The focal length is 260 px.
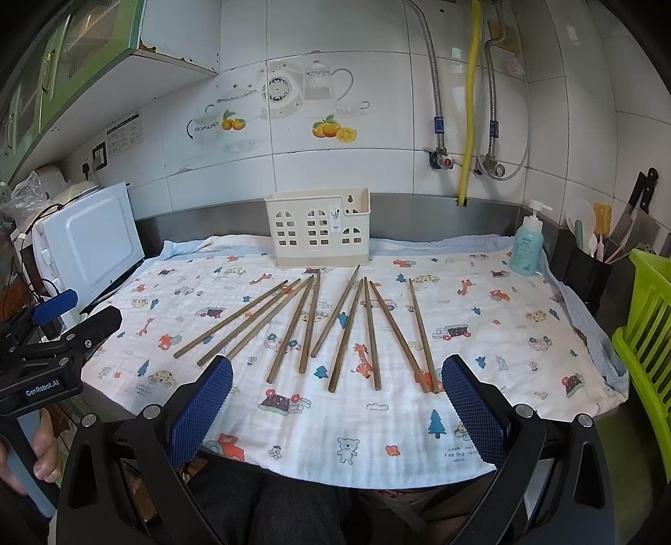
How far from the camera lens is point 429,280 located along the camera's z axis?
44.3 centimetres

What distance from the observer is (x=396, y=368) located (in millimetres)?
286

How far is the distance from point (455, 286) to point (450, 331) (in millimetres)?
123

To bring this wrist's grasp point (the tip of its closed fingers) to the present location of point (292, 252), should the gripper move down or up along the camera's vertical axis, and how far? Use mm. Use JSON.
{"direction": "up", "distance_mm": 101}

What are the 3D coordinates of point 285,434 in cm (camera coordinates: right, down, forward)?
(-4.7, 14.5, 21.7)

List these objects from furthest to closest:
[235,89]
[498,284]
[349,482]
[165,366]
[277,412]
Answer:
[235,89]
[498,284]
[165,366]
[277,412]
[349,482]

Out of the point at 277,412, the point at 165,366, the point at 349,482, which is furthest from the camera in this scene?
the point at 165,366

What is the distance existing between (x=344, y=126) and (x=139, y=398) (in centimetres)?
63.3

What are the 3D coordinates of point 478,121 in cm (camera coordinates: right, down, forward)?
(33.9, -38.6, 44.9)

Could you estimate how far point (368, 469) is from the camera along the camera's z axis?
185 mm

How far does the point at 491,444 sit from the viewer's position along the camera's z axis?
5.9 cm

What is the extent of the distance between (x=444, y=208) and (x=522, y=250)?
0.703 feet

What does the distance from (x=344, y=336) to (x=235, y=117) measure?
0.559 m

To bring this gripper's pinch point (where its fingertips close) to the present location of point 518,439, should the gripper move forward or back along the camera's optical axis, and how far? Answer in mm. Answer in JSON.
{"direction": "back", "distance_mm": 80}

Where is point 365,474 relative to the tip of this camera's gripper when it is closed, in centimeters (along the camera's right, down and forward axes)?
(2.5, 12.9, 5.1)

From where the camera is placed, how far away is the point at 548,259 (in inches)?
16.89

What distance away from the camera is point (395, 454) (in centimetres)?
19.4

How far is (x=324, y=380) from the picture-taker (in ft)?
0.908

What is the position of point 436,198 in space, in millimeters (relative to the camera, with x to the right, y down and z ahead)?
(239, -204, 551)

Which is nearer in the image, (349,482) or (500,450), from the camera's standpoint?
(500,450)

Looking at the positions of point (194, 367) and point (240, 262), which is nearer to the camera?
point (194, 367)

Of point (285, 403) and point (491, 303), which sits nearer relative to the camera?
point (285, 403)

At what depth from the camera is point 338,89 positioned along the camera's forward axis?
17.96 inches

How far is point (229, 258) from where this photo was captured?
1.866ft

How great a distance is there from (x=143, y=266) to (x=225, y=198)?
0.996ft

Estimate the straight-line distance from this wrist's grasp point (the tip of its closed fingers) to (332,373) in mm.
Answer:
166

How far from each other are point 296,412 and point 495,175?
59.3 centimetres
